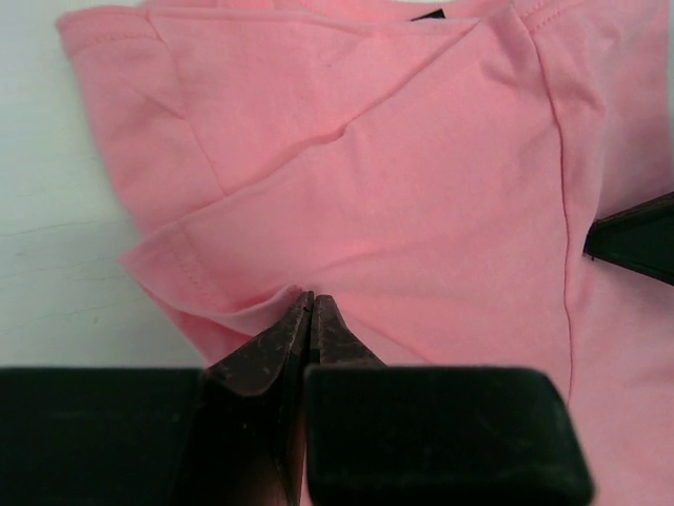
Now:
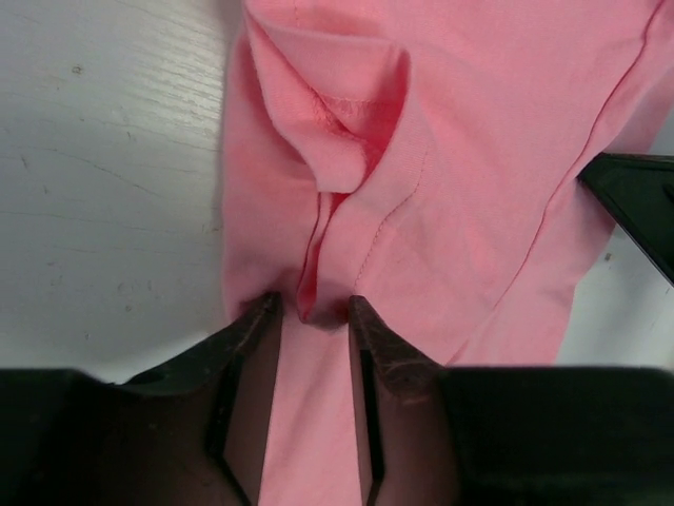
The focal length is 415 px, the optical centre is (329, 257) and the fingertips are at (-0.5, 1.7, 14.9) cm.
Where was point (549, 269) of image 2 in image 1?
[620, 357]
